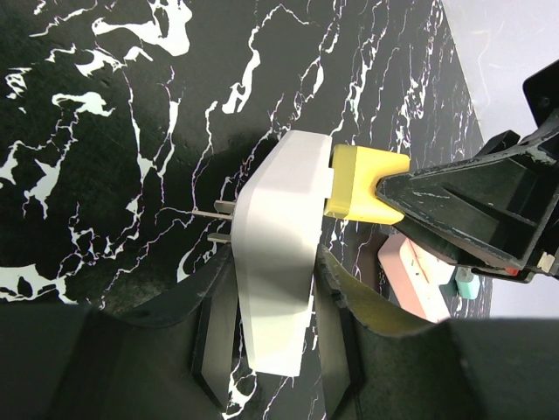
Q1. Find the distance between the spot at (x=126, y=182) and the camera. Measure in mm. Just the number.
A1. 157

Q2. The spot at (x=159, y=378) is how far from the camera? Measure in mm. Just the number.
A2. 55

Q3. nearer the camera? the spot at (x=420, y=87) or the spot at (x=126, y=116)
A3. spot at (x=126, y=116)

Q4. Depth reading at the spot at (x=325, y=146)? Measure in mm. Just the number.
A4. 186

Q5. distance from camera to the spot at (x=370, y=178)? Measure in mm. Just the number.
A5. 193

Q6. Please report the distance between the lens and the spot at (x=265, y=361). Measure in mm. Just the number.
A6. 188

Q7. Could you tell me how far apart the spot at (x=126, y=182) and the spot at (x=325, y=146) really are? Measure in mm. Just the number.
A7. 102

